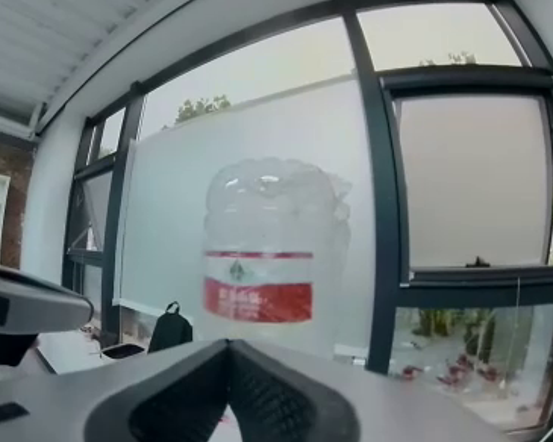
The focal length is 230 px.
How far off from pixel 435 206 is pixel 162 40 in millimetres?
1877

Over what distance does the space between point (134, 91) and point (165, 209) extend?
1184mm

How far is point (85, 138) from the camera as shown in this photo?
6.129 feet

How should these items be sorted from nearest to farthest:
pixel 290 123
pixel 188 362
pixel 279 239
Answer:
pixel 188 362
pixel 279 239
pixel 290 123

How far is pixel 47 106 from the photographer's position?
176.3 cm

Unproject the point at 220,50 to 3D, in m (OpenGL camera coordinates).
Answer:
(-0.339, 1.174, -1.334)

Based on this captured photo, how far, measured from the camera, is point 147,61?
4.593ft

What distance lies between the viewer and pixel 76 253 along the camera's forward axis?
1.585 meters

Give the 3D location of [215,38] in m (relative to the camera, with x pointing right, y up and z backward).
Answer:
(-0.367, 1.271, -1.311)

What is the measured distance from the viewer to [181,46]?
4.347 ft

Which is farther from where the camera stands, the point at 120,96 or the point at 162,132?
the point at 120,96

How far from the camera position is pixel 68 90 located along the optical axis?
1.530 m

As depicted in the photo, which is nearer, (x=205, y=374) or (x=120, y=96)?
(x=205, y=374)

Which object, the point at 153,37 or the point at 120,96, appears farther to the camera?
the point at 120,96

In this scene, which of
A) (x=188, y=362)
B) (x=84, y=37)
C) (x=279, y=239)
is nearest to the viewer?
(x=188, y=362)

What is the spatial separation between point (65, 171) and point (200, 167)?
5.793ft

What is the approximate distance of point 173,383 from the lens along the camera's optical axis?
59 mm

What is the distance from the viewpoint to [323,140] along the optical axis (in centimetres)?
101.1

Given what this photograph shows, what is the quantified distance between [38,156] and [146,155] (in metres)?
2.071

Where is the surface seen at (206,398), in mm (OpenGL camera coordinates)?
(-26, -72, -75)

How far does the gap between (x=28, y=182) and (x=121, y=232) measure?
2.257 m

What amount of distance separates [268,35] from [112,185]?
1.507 meters

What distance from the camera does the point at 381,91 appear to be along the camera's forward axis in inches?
34.34
